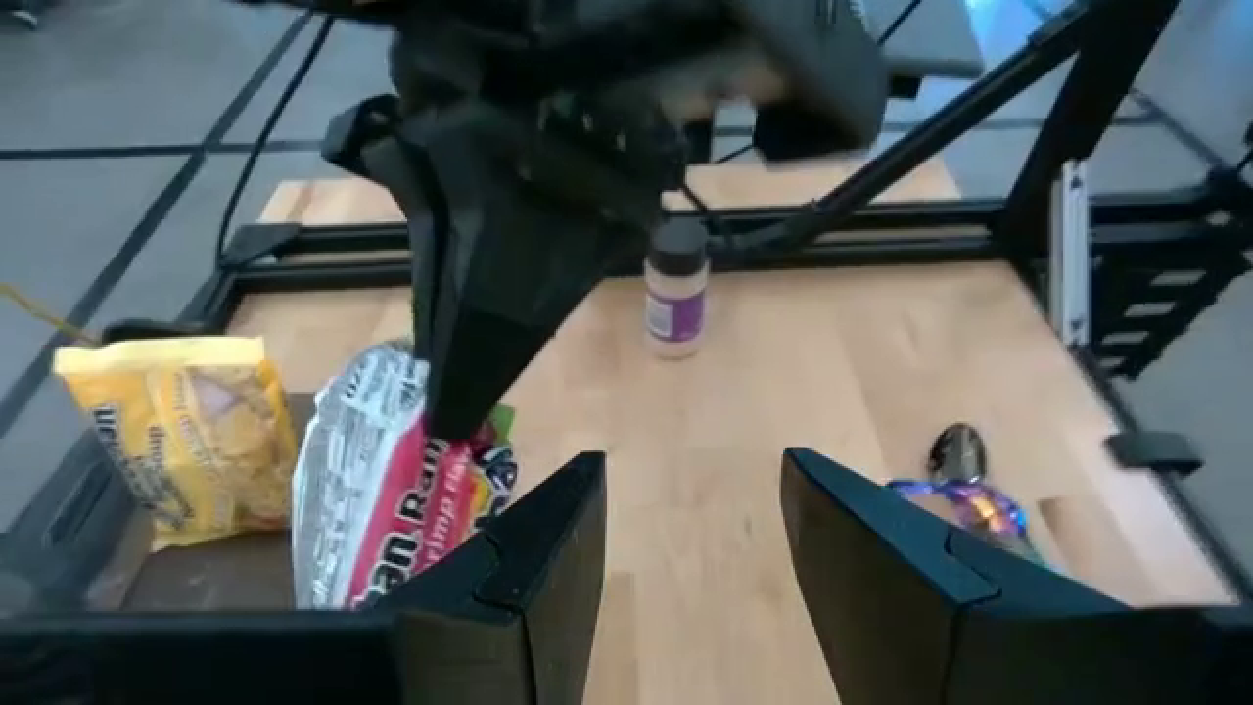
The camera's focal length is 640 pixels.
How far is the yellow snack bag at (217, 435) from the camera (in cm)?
35.4
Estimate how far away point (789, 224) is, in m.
0.573
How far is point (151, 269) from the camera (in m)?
1.920
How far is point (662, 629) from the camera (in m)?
0.382
